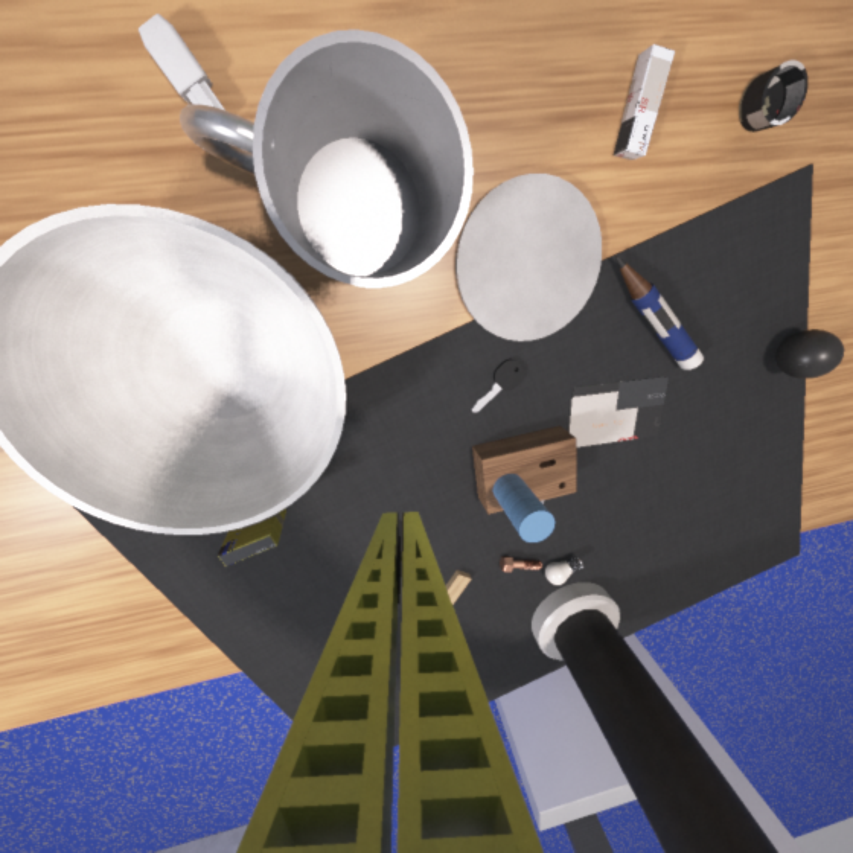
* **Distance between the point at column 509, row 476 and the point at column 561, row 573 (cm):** 13
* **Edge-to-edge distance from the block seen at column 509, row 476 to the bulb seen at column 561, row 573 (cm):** 9
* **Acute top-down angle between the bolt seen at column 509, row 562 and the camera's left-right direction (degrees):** 11
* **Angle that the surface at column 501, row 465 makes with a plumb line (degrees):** 89
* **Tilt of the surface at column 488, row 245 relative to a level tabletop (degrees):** 0
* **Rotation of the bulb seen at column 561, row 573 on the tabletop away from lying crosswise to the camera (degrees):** 25
